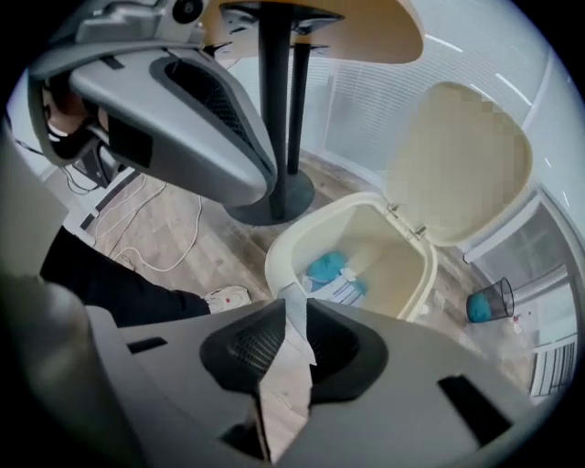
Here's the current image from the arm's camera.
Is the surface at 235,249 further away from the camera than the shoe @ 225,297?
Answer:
yes
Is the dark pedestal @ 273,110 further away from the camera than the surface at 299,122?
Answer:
no
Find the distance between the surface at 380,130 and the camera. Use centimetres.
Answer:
66.6 centimetres
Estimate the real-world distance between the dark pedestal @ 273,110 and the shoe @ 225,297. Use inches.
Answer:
27.1 inches
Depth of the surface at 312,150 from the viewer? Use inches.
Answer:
42.9 inches
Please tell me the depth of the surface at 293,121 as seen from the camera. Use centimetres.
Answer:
67.8 centimetres
